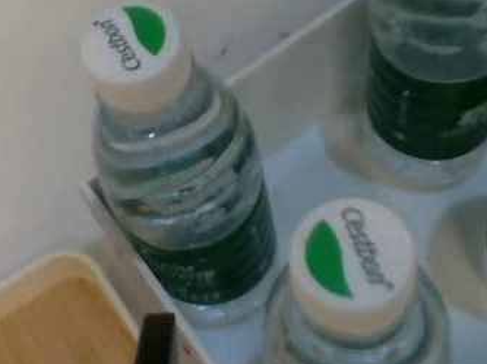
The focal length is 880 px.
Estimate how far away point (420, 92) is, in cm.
35.4
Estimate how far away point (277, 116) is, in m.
0.425
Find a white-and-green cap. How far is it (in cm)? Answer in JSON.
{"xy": [351, 256], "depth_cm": 22.3}
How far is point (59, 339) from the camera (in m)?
0.420
